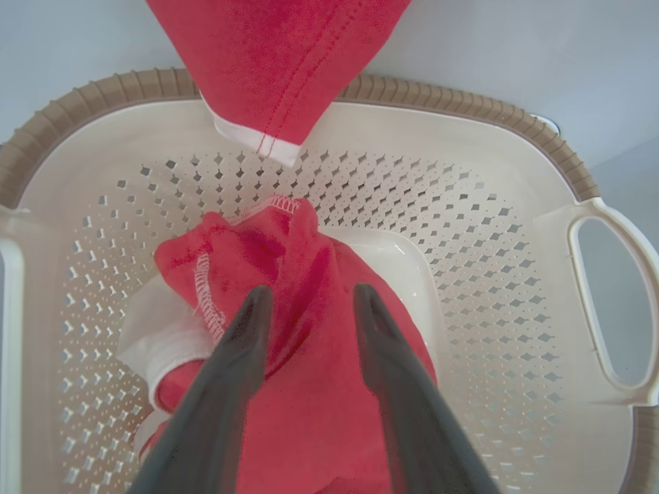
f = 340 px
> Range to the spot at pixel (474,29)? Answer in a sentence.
Measured from the camera, the spot at pixel (474,29) is 13 cm away.
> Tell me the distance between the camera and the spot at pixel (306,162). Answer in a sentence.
The camera's distance to the spot at pixel (306,162) comes out to 19 cm.
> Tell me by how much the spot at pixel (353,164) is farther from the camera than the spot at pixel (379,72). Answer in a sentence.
The range offset of the spot at pixel (353,164) beyond the spot at pixel (379,72) is 5 cm.
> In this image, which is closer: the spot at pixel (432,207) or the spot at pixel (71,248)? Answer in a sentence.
Between the spot at pixel (432,207) and the spot at pixel (71,248), the one that comes first in depth is the spot at pixel (71,248).
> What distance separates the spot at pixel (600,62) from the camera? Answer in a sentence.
In camera coordinates, the spot at pixel (600,62) has a depth of 15 cm.
